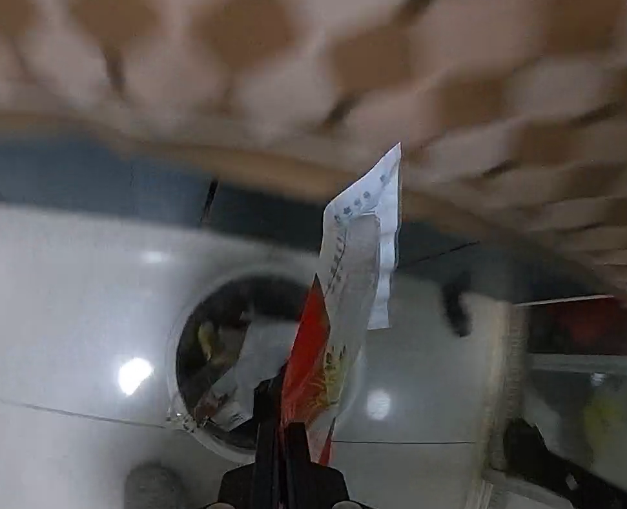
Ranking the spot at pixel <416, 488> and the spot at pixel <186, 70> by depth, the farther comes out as the spot at pixel <416, 488>.
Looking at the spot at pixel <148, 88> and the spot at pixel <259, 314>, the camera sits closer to the spot at pixel <148, 88>.
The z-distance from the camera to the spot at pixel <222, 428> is 47.8 centimeters.
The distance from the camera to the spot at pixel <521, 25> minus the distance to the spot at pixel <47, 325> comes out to -47.4 centimeters.
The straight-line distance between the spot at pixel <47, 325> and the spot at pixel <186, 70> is 63.8 centimeters.
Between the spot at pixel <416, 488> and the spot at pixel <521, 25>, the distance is 93.3 centimeters.
